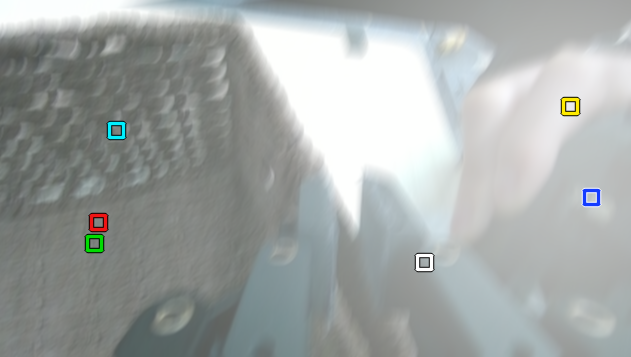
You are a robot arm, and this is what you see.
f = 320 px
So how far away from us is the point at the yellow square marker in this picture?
Around 9.6 centimetres.

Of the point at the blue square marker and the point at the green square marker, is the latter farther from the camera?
Yes

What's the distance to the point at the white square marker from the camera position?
It's roughly 6.6 centimetres from the lens.

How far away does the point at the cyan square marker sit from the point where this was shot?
It's about 19.6 centimetres away.

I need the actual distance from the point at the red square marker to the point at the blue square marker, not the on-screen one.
Around 25.6 centimetres.

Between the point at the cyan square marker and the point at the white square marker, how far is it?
Roughly 19.9 centimetres in a straight line.

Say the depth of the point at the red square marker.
It's roughly 21.2 centimetres from the lens.

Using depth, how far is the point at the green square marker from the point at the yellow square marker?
roughly 25.1 centimetres

